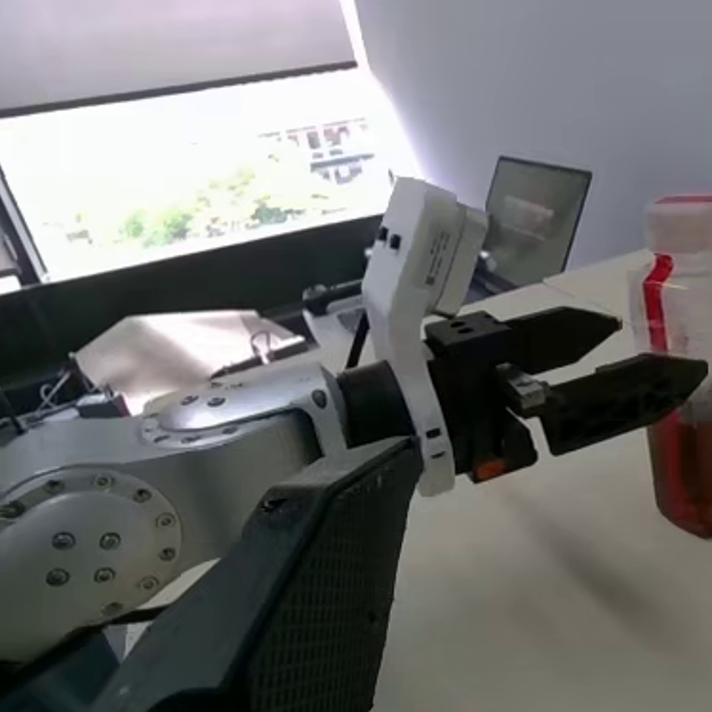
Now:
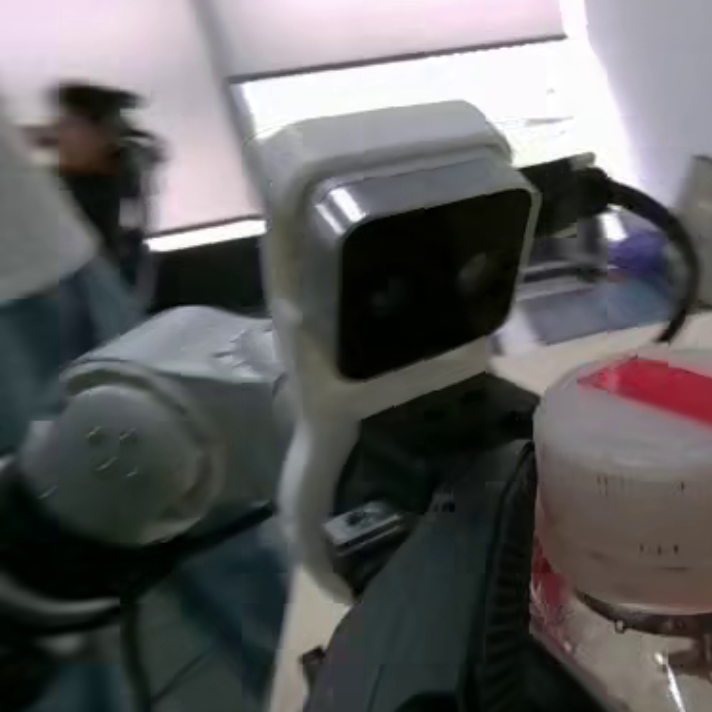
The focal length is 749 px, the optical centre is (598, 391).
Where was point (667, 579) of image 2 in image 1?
moved
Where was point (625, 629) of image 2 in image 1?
moved
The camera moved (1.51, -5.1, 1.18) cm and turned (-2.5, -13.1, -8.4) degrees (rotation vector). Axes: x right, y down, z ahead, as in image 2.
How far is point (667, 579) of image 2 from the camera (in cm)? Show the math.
Same point in image 1: it moved, so can't triangulate
Depth by eye ≈ 9.0 cm
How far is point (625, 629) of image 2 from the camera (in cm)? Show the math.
Same point in image 1: it moved, so can't triangulate
Depth by eye ≈ 9.8 cm
